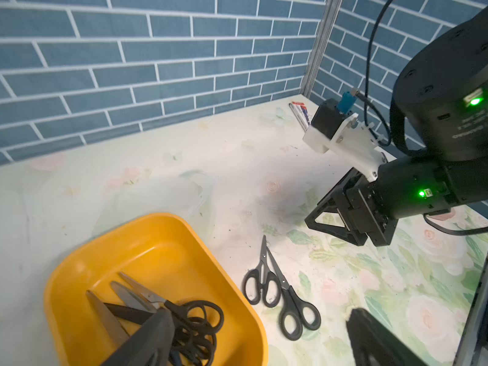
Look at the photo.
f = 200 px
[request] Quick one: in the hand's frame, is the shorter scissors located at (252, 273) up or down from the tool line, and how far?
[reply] Down 16.8 cm.
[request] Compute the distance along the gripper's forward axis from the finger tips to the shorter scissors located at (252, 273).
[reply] About 18.2 cm.
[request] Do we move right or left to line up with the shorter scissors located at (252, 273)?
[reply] Left.
